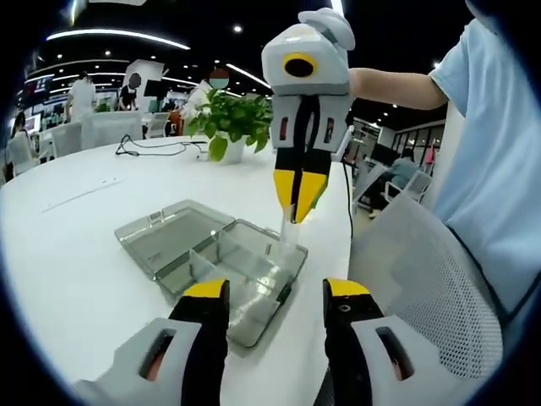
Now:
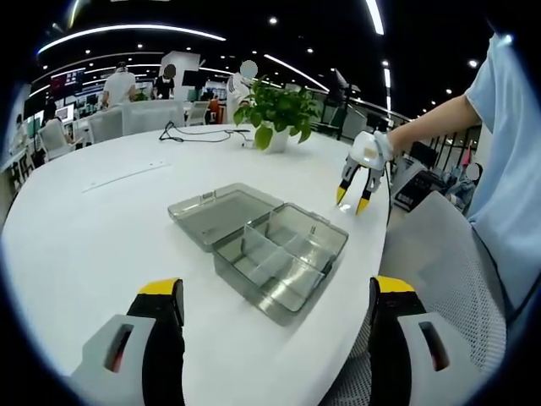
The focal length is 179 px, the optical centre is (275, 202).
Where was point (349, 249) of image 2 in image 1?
[311, 264]
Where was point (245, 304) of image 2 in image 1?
hidden
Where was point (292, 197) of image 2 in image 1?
[243, 213]
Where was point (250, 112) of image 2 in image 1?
[205, 123]
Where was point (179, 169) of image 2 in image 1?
[131, 186]
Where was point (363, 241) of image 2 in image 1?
[327, 253]
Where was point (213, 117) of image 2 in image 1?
[173, 128]
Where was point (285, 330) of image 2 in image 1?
[246, 361]
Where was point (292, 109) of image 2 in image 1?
[246, 118]
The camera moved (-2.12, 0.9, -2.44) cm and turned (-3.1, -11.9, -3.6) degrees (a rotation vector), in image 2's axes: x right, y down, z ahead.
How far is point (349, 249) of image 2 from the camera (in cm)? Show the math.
Same point in image 1: (311, 264)
Lens distortion: too large to triangulate
Estimated depth ≈ 29.0 cm
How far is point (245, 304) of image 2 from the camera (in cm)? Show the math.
Same point in image 1: hidden, so can't triangulate
Estimated depth ≈ 17.5 cm
